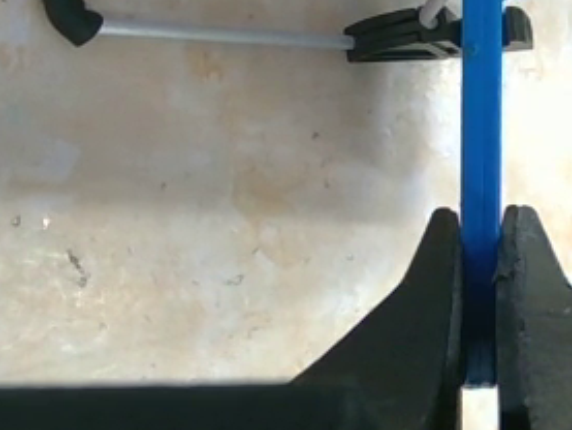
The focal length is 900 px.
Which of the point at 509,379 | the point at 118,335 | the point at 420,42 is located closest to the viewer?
the point at 509,379

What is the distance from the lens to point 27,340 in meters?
0.274

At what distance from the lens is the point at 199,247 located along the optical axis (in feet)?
0.981

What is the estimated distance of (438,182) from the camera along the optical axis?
352 mm

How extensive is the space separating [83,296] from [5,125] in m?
0.054

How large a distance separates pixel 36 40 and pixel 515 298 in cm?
19.9

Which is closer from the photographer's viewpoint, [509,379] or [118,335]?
[509,379]

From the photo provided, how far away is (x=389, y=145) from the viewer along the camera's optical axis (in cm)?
33.7

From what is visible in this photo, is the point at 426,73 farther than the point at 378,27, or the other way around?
the point at 426,73

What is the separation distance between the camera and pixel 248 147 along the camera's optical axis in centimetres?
30.5

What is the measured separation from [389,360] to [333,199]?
0.240 metres

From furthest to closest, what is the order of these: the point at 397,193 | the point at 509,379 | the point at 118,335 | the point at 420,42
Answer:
the point at 397,193
the point at 420,42
the point at 118,335
the point at 509,379

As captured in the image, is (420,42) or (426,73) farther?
(426,73)

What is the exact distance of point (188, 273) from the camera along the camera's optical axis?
298 millimetres

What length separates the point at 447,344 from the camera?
0.092 m

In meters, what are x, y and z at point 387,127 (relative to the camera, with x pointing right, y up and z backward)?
(0.038, 0.033, -0.335)

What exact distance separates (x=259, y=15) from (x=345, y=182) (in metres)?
0.068

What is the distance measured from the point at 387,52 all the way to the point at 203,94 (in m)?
0.072

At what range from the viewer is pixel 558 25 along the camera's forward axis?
1.269ft

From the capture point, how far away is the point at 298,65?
31.4cm

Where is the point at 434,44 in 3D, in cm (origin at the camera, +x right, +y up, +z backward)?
(5.4, 6.2, -32.1)

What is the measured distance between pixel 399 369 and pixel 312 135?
238 mm

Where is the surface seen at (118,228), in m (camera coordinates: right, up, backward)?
(-0.048, -0.003, -0.284)
